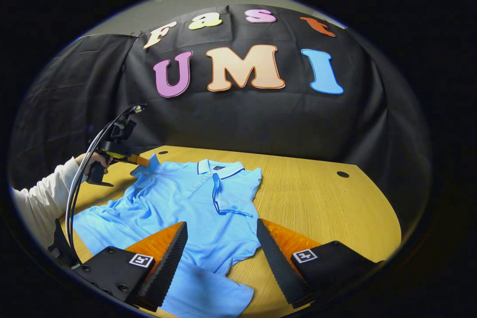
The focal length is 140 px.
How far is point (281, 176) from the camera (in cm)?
43.4
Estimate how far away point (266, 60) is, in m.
0.461
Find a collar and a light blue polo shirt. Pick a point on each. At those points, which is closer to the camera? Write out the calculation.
Collar: at (233, 167), depth ~ 49.4 cm
Light blue polo shirt: at (200, 193), depth ~ 35.5 cm
Depths: 35.5 < 49.4
Closer to the camera: light blue polo shirt
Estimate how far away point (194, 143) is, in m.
0.772
